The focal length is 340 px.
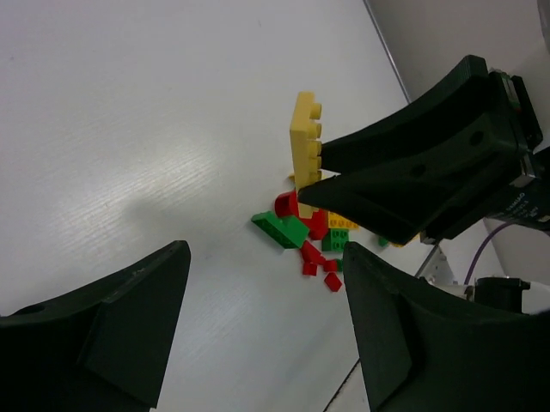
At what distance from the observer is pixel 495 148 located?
14.8cm

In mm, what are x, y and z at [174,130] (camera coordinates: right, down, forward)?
(-110, -85, 359)

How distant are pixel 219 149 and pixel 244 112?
6.3 centimetres

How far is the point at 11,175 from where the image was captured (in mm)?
271

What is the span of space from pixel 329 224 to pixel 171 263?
0.342 metres

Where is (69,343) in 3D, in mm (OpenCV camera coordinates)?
(-42, 27, 67)

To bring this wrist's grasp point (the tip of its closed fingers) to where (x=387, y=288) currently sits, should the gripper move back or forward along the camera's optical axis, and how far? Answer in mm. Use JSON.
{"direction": "back", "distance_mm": 60}

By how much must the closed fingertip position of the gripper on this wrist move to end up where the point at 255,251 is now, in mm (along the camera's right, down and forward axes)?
(-20, 32, 253)

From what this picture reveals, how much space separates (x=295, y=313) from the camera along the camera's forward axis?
16.76 inches

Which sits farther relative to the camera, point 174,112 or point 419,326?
point 174,112

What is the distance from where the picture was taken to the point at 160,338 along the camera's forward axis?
116mm

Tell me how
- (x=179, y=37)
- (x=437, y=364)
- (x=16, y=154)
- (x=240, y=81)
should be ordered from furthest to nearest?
(x=240, y=81), (x=179, y=37), (x=16, y=154), (x=437, y=364)

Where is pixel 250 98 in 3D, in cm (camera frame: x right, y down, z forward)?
(-3.4, -14.2, 42.4)

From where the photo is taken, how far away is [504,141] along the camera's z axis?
14.7 centimetres

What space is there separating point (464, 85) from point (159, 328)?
0.186m

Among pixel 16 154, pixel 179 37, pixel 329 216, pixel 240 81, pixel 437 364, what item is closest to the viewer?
pixel 437 364

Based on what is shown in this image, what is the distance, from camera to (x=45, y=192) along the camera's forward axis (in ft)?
0.930

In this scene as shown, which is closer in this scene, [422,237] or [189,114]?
[422,237]

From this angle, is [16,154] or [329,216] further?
[329,216]

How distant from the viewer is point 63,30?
305 millimetres

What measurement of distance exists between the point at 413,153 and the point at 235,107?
26.0 cm

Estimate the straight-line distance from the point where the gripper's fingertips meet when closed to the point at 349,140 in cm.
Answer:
10.9

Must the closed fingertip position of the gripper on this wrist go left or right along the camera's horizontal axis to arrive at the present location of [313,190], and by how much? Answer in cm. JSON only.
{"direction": "right", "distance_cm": 2.9}

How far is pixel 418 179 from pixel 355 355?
0.378 m

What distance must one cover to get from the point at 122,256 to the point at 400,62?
67.9cm

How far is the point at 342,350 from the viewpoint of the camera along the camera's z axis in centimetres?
46.7

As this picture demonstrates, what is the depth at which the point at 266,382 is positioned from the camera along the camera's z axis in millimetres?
390
